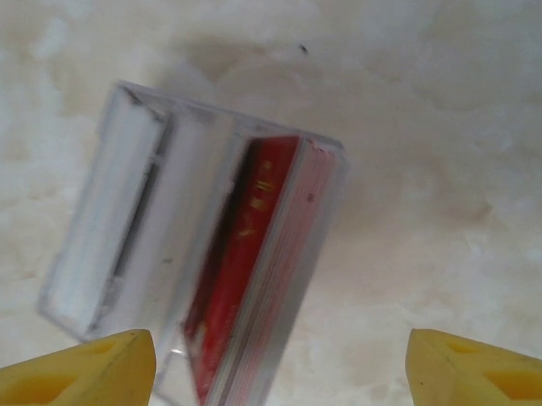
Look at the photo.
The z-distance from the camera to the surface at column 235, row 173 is 125 millimeters.
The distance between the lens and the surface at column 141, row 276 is 128 millimeters.
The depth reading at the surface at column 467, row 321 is 162 millimeters.
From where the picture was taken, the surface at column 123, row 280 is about 135 millimeters away.
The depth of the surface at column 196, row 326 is 133 millimeters.
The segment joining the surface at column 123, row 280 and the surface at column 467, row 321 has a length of 143 millimeters.
